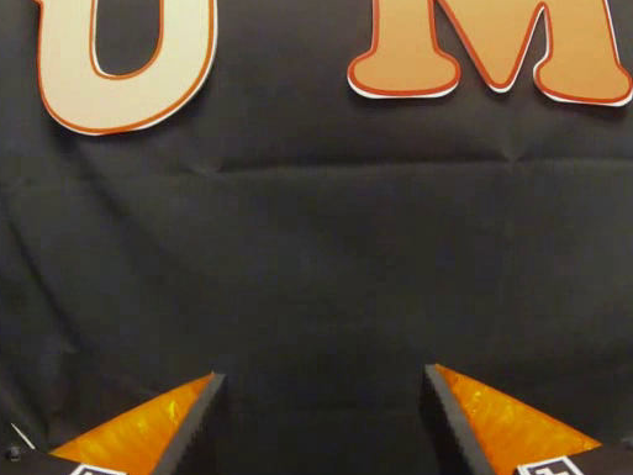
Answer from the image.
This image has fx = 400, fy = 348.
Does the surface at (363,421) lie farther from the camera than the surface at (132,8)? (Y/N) Y
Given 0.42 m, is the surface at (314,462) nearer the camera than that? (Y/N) N
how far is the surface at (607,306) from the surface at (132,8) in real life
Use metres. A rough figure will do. about 0.79 m
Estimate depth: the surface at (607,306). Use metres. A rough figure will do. about 0.45 m
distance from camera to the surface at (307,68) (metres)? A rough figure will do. about 0.38 m
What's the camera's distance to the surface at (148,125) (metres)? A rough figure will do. about 0.42 m
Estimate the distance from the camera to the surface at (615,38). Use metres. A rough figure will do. about 0.34 m
